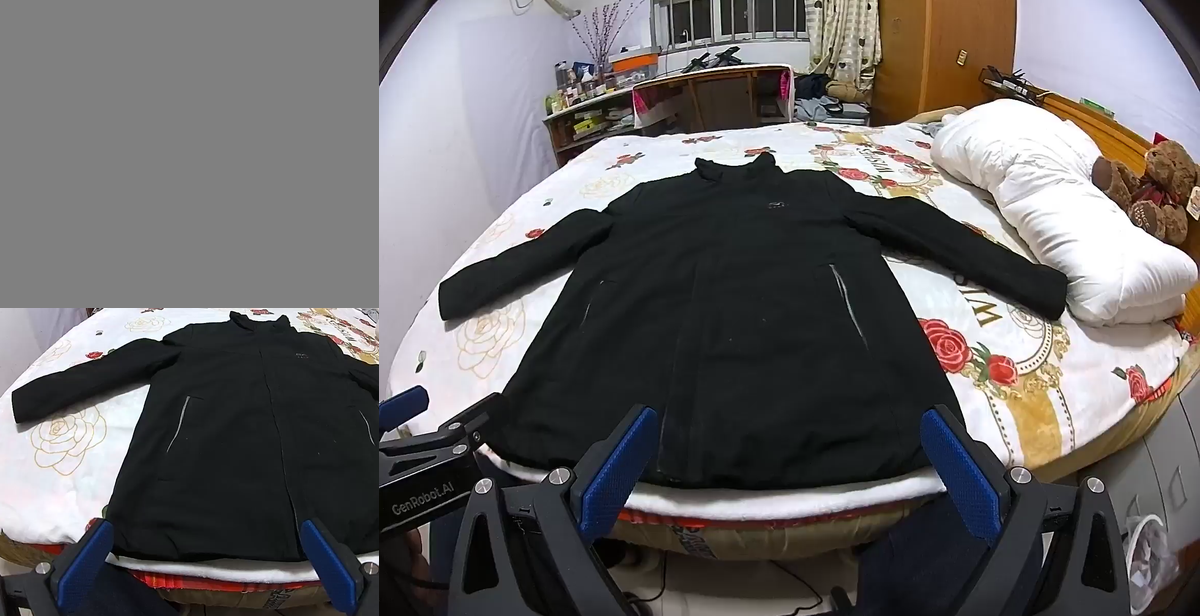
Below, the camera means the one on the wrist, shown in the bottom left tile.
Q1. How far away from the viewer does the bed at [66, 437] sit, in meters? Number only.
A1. 0.407

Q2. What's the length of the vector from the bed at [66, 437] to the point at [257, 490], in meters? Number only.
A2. 0.371

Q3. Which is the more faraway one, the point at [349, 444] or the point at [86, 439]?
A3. point at [86, 439]

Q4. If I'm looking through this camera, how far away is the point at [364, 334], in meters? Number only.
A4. 0.702

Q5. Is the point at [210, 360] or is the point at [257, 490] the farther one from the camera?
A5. point at [210, 360]

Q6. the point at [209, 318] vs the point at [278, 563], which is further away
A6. point at [209, 318]

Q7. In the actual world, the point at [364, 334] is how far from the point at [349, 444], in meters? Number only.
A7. 0.899

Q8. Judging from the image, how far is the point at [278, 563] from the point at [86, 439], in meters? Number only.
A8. 0.393

